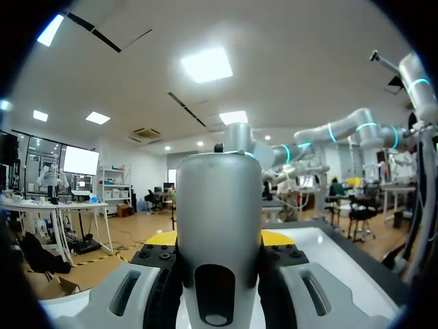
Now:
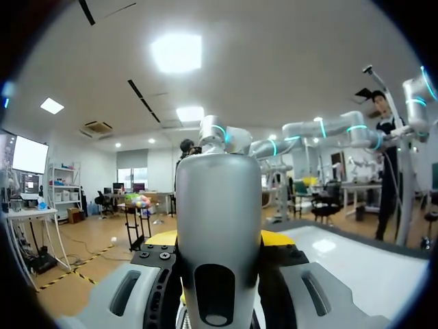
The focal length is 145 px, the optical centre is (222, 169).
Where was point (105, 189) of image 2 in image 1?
[156, 188]
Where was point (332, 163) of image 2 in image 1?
[378, 162]
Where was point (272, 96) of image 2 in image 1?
[307, 94]
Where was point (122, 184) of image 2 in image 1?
[173, 184]
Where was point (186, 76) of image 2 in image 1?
[221, 84]
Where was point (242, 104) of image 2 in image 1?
[281, 105]
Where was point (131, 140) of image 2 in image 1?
[179, 144]
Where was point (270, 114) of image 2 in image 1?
[310, 113]
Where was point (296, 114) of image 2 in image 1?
[336, 111]
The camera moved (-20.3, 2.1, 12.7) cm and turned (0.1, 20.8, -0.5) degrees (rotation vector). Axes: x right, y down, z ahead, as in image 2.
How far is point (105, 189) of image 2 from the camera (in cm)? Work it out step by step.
Same point in image 1: (156, 188)
Lens distortion: too large to triangulate
Estimated depth ≈ 399.7 cm
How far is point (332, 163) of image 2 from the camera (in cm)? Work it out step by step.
Same point in image 1: (378, 162)
Lens distortion: too large to triangulate
Estimated depth ≈ 444.6 cm
